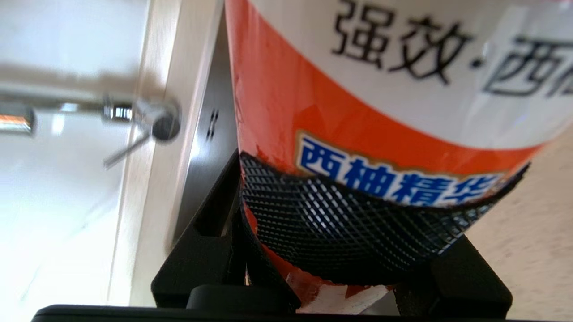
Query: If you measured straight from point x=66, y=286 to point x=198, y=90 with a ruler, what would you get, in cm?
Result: That's roughly 44.7 centimeters.
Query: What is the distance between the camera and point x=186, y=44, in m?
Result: 0.476 meters from the camera.
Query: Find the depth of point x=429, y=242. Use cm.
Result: About 6.8 centimeters from the camera.
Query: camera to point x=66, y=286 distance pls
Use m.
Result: About 0.537 meters.
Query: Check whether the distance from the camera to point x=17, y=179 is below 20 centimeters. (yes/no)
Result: no
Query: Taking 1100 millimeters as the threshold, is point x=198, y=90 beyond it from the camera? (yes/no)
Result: no
